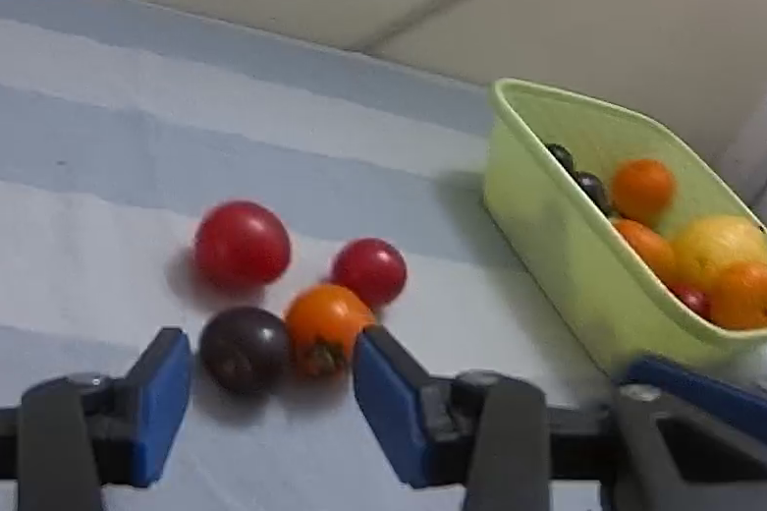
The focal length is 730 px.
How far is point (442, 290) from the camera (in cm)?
27.8
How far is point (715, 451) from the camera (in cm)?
7.3
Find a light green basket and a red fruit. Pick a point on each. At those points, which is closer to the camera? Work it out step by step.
Light green basket: pixel (589, 272), depth ≈ 27.3 cm
Red fruit: pixel (241, 242), depth ≈ 21.9 cm
Compare the depths: 21.9 < 27.3
Closer: red fruit
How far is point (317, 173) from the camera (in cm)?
31.2
